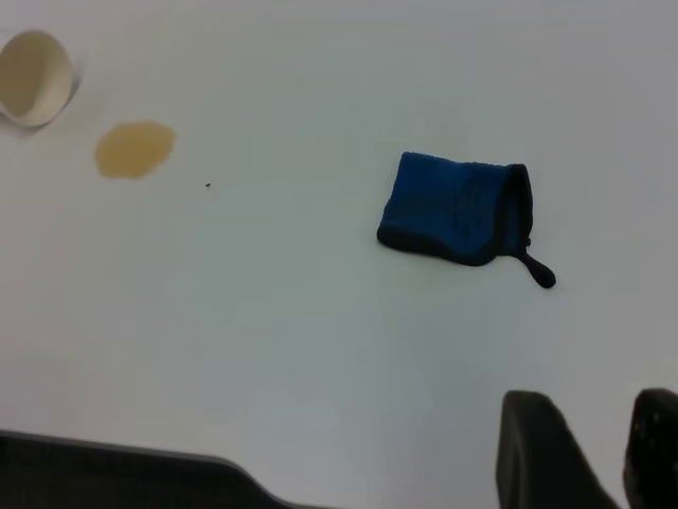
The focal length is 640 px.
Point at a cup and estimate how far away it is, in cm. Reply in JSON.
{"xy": [36, 66], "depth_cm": 64.1}
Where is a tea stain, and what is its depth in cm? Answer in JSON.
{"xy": [130, 151], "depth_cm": 62.2}
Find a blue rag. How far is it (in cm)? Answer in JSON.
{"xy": [462, 212], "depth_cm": 57.2}
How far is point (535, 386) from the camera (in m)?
0.494
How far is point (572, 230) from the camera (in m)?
0.571
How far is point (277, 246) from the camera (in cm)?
56.4
